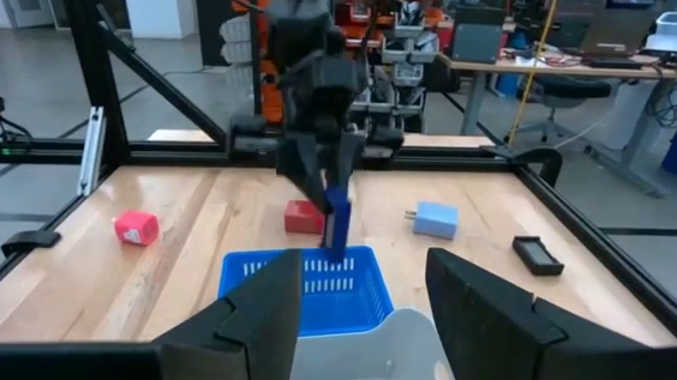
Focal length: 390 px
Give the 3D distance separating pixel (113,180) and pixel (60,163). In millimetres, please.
Roughly 131 mm in a straight line.
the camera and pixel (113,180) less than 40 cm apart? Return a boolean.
false
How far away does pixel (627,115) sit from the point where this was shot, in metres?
2.749 m from the camera.
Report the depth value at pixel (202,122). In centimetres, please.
I'd say 64.2 cm.
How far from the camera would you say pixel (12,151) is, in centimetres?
Estimated at 65.5 cm.
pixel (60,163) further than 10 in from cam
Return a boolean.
true
